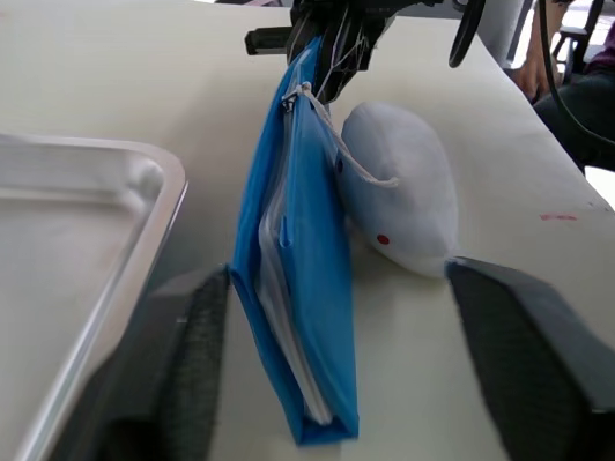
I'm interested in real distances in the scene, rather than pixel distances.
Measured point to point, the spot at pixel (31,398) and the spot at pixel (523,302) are 16.1 cm apart.
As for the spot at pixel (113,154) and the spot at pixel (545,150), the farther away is the spot at pixel (545,150).
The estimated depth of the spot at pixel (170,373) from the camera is 6.2 cm.
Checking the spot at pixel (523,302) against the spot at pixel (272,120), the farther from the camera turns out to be the spot at pixel (272,120).
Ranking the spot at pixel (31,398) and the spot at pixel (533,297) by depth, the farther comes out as the spot at pixel (31,398).
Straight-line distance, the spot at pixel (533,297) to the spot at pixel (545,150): 29.2 cm.
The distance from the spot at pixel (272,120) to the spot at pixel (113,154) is 14.0 cm.
